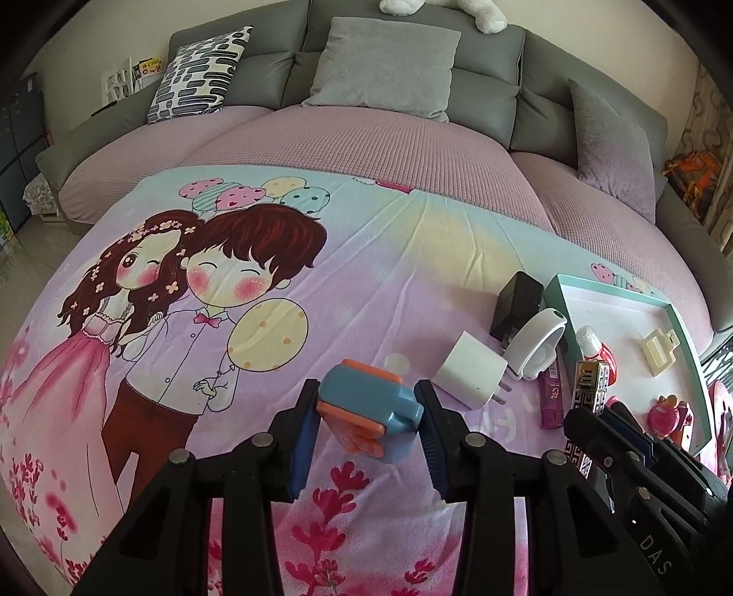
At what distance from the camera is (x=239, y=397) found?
0.569 feet

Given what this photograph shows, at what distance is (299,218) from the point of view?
11.15 inches

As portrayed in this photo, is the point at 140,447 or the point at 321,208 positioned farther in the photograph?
the point at 321,208

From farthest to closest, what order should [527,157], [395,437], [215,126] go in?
1. [527,157]
2. [215,126]
3. [395,437]

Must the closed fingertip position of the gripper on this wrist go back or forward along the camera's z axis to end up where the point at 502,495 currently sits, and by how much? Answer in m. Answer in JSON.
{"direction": "back", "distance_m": 0.076}

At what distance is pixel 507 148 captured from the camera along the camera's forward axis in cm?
72.4

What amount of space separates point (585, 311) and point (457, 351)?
0.20 metres

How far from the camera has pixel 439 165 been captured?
420 mm

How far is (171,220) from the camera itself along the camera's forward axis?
264 millimetres

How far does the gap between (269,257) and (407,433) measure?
0.20 m

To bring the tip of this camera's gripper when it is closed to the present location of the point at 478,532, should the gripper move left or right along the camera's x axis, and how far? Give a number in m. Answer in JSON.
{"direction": "right", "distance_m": 0.025}

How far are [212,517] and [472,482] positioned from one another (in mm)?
159

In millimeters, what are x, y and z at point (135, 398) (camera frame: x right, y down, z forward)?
(-176, 63, 155)

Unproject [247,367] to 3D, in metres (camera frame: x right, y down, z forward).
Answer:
(-0.085, 0.037, 0.188)

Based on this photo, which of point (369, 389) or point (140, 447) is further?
point (140, 447)

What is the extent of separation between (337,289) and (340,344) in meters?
0.05

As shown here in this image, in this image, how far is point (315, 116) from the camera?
0.54 meters

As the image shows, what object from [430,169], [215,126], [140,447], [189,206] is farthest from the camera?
[215,126]

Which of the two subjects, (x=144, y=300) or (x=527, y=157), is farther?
(x=527, y=157)

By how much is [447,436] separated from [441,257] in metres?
0.22

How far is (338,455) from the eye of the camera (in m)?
0.16

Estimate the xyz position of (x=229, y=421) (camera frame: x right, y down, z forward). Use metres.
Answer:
(-0.090, 0.070, 0.162)

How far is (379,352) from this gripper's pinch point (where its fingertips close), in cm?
7.5

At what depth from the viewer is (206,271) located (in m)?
0.23

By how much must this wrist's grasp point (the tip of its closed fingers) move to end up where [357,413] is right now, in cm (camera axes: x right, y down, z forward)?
(-0.3, 0.0, -3.4)

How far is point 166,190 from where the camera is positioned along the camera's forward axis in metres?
0.31

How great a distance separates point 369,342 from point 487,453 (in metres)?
0.14
